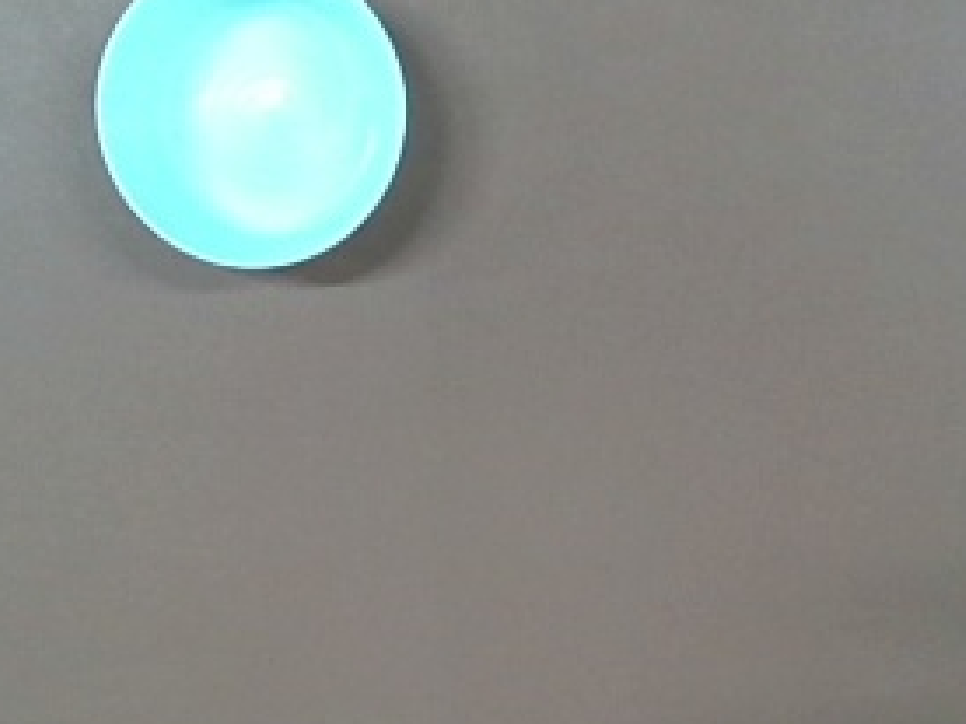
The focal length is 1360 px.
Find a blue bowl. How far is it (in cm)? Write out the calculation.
Position in the image: (250, 75)
Edges: (96, 108), (404, 108)
Apparent span = 404 - 96 = 308 px
Physical span: about 11.9 cm
Depth = focal length * physical span / apparent span = 1360 * 11.9 / 308 = 52.5 cm
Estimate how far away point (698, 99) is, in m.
0.548
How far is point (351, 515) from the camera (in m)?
0.578
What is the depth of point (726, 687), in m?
0.583
